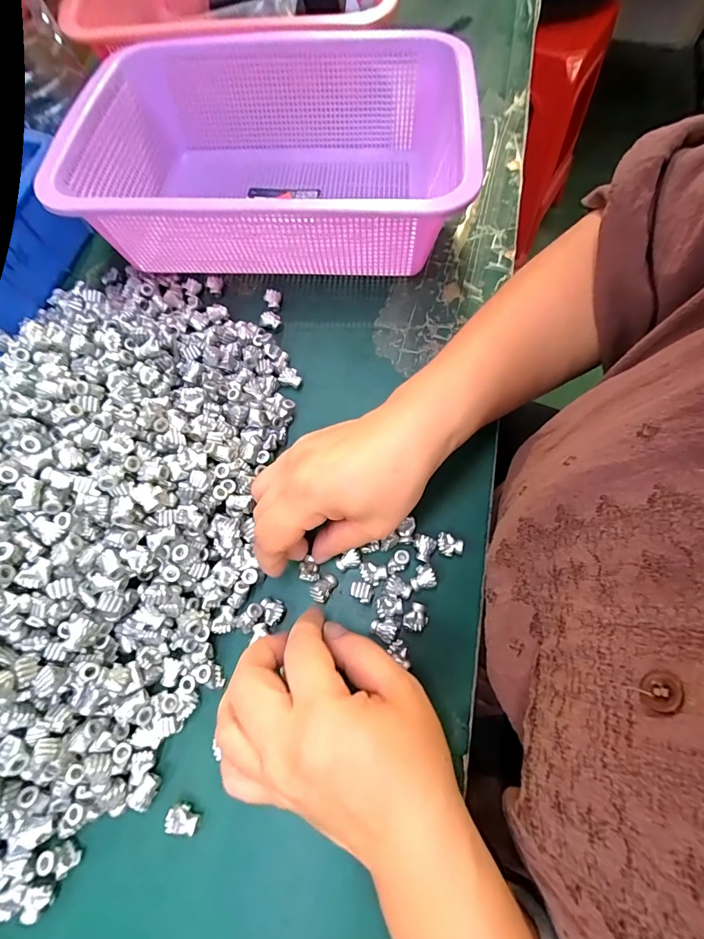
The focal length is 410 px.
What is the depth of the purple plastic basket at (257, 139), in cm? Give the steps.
Opposite edges: (36, 173), (483, 173)
Real size ≈ 36.8 cm
Size in pixels = 483 - 36 = 447 px
Depth = focal length · real size / size in pixels = 410 · 36.8 / 447 = 33.8 cm
